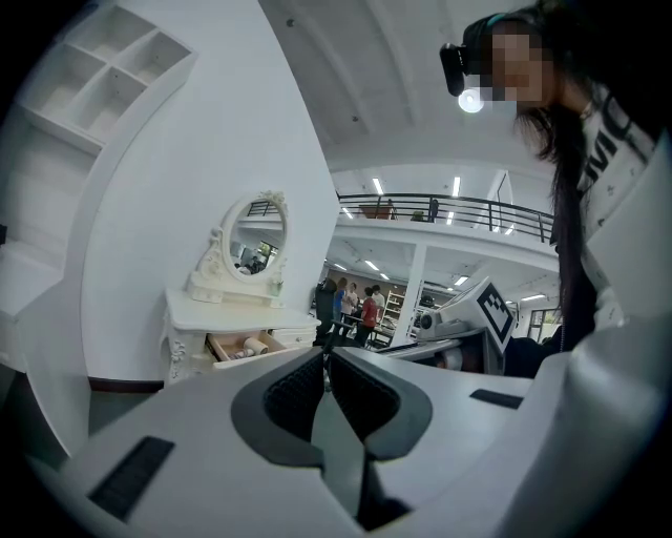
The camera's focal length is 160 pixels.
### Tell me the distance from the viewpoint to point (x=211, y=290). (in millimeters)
720 mm

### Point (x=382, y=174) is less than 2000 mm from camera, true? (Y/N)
N

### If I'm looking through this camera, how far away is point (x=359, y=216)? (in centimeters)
387.2 cm

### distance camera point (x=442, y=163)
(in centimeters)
330.6 cm

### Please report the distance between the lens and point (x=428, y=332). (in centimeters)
16.1 cm

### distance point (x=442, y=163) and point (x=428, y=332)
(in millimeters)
5135 mm

